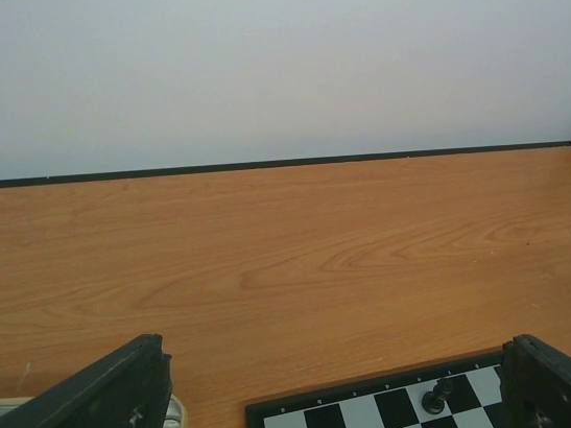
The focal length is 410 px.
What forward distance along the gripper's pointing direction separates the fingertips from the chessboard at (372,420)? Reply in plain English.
Counting only the direction the gripper points, the chessboard at (372,420) is ahead of the jaw tips by 16.5 cm.
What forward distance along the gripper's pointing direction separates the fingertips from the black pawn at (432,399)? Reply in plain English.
Counting only the direction the gripper points, the black pawn at (432,399) is ahead of the jaw tips by 18.0 cm.
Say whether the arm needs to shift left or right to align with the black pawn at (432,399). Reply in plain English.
Measured against the claw, the black pawn at (432,399) lies right.
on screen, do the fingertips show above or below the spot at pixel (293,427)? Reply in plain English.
In the image, the fingertips are above the spot at pixel (293,427).
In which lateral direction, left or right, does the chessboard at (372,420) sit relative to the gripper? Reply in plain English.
In the photo, the chessboard at (372,420) is found to the right of the gripper.
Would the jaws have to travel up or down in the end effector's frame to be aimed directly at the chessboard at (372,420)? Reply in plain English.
In the gripper's own frame, pointing straight at the chessboard at (372,420) requires the gripper to move down.
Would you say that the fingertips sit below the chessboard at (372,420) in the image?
No.
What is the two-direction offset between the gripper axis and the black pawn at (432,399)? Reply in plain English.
Aligning the claw with the black pawn at (432,399) in the gripper's frame takes 8.4 cm to the right and 22.1 cm down.
